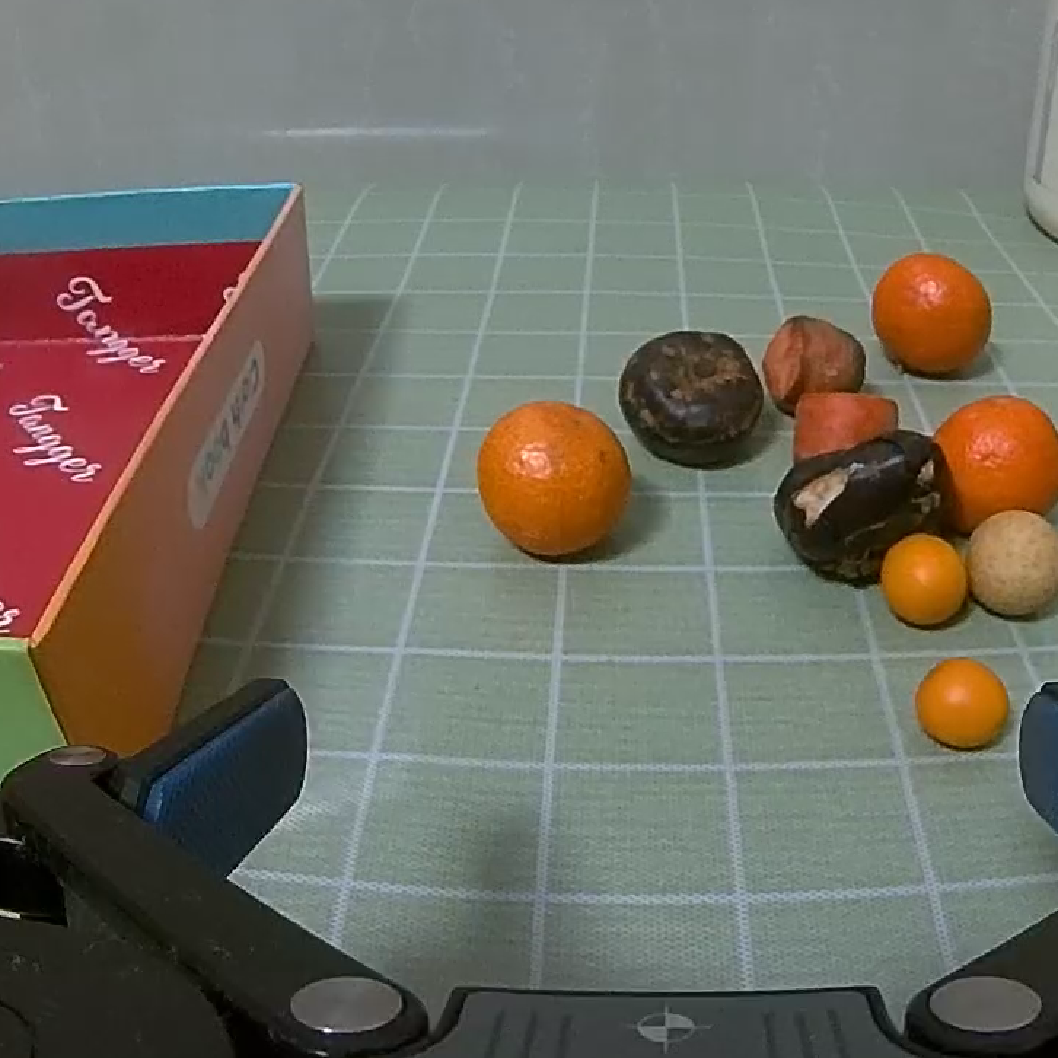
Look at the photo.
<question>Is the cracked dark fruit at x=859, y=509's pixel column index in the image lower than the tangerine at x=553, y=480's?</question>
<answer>no</answer>
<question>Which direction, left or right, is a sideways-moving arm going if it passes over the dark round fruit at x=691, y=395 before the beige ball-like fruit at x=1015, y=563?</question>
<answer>right</answer>
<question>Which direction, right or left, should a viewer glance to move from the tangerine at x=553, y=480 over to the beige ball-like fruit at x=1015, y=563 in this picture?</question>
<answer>right</answer>
